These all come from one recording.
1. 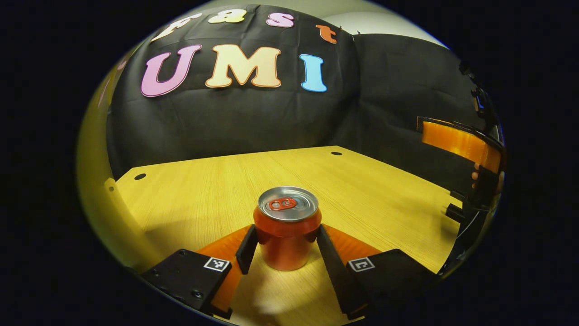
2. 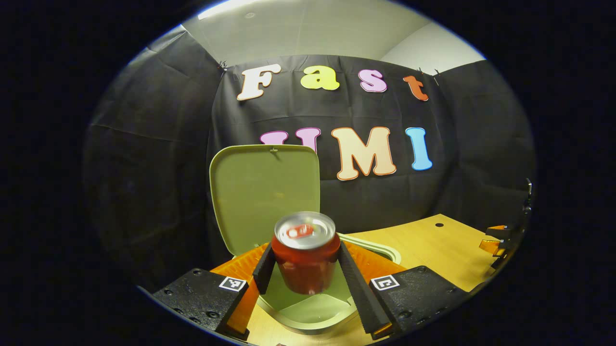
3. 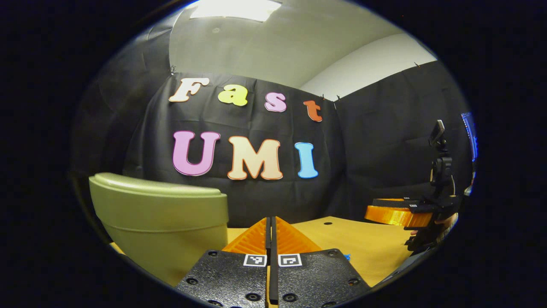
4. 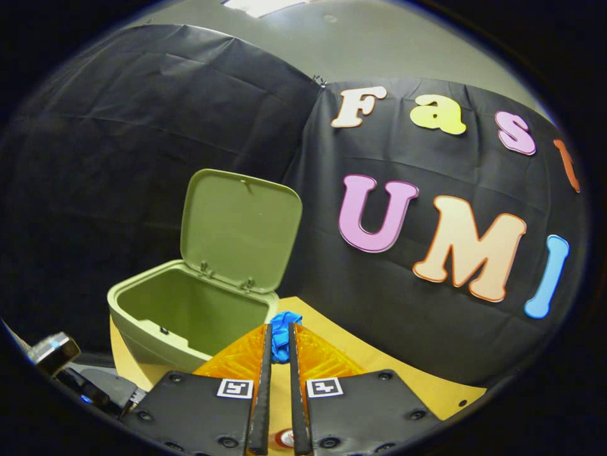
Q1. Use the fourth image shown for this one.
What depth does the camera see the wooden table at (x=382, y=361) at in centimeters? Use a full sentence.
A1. The distance from the camera to the wooden table at (x=382, y=361) is 51.4 cm.

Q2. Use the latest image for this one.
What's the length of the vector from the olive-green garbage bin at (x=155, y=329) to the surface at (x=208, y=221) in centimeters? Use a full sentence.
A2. The surface at (x=208, y=221) lies at a distance from the olive-green garbage bin at (x=155, y=329) of about 17.7 cm.

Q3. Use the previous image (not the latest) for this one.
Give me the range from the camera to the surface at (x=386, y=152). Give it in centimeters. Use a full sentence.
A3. The distance from the camera to the surface at (x=386, y=152) is 68.9 cm.

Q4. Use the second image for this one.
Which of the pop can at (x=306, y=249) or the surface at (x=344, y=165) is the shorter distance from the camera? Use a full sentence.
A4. Between the surface at (x=344, y=165) and the pop can at (x=306, y=249), the nearer to the camera turns out to be the pop can at (x=306, y=249).

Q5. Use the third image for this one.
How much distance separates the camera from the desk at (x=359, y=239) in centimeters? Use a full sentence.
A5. The range from the camera to the desk at (x=359, y=239) is 36.8 cm.

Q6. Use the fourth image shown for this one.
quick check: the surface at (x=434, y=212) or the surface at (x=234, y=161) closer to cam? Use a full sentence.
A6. Comparing how far the surface at (x=434, y=212) and the surface at (x=234, y=161) are from the camera, the nearer is the surface at (x=434, y=212).

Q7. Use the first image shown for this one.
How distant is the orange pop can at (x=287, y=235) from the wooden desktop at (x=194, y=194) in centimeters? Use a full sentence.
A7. The actual distance between the wooden desktop at (x=194, y=194) and the orange pop can at (x=287, y=235) is close to 25.3 cm.

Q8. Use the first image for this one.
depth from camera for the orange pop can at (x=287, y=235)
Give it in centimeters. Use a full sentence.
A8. The z-distance from the camera to the orange pop can at (x=287, y=235) is 9.6 cm.

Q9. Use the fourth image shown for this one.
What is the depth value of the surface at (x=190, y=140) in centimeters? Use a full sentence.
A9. The distance between the lens and the surface at (x=190, y=140) is 61.7 cm.

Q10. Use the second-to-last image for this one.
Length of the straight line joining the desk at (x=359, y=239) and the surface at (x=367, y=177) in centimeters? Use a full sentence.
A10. The distance of the desk at (x=359, y=239) from the surface at (x=367, y=177) is about 58.6 cm.

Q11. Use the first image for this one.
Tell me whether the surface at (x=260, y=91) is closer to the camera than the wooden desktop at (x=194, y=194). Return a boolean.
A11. False

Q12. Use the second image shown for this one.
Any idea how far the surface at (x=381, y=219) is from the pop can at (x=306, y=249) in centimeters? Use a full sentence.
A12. The distance from the surface at (x=381, y=219) to the pop can at (x=306, y=249) is 80.9 cm.

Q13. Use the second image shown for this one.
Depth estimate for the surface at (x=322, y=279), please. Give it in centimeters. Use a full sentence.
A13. From the lens, the surface at (x=322, y=279) is about 11.7 cm away.

